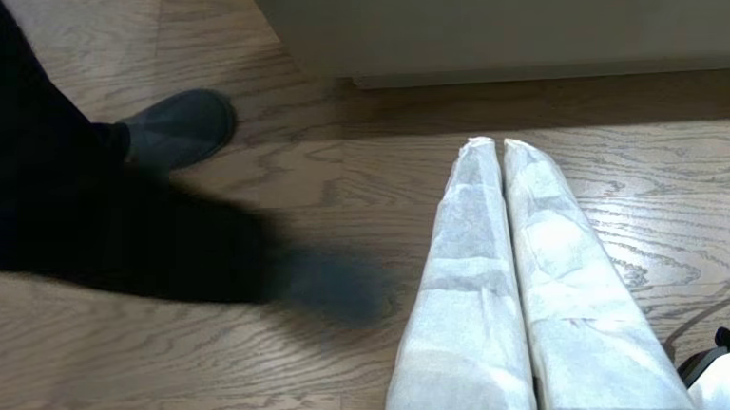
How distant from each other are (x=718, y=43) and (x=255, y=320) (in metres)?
0.729

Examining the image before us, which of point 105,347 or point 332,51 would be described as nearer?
point 332,51

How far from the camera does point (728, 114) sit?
84.8 cm

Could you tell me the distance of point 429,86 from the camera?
939 mm

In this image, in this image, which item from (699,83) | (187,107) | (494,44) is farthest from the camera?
(187,107)

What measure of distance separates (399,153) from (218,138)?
27.8 centimetres

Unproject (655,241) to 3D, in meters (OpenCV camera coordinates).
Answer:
(0.405, 0.052, 0.826)

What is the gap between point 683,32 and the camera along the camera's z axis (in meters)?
0.725

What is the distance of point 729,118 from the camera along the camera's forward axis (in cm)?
84.6

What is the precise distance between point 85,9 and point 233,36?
26.4cm

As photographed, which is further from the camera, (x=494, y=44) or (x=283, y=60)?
(x=283, y=60)

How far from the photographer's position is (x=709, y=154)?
0.839 meters

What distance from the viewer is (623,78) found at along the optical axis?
884 mm

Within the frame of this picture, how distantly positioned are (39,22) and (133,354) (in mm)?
584

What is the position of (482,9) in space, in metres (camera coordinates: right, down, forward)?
(0.133, -0.222, 0.688)

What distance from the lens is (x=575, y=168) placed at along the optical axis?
86.9 centimetres

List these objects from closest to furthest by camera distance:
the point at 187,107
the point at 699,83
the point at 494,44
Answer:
the point at 494,44
the point at 699,83
the point at 187,107

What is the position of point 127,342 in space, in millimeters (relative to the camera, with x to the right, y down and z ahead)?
(-331, 194, 925)

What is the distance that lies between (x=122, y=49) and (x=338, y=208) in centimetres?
45.6

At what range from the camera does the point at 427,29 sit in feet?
2.410

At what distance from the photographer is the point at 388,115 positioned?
3.091 feet

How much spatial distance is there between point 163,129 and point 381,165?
0.319 metres
